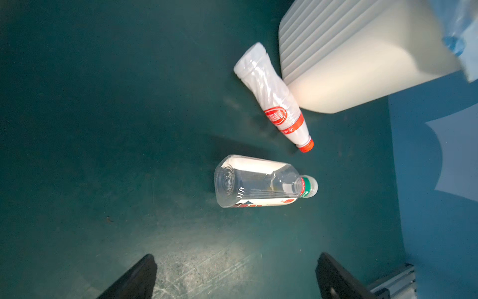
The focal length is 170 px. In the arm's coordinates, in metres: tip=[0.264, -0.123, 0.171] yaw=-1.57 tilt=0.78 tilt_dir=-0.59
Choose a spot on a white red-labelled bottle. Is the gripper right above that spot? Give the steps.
White red-labelled bottle: pixel (254, 71)
Spot straight below the gripper: (178, 218)
Offset right in the image ≈ 0.089 m
Offset up in the image ≈ 0.201 m
Image right, in the arm's axes = (cos(yaw), sin(yaw)) = (cos(-1.57), sin(-1.57)) = (0.001, -1.000)
Image up, in the arm's axes = (-sin(yaw), cos(yaw)) = (1.000, 0.001)
Move = offset right × image right + offset up × image up = 0.089 × (0.001, -1.000) + 0.201 × (1.000, 0.001) = (0.201, -0.089) m
Target = tip + move = (0.264, -0.123) + (0.201, -0.089) = (0.465, -0.212) m
Distance to move = √(0.201² + (-0.089)²) = 0.220 m
Lined up (within 0.02 m)? 0.220 ≥ 0.02, so no
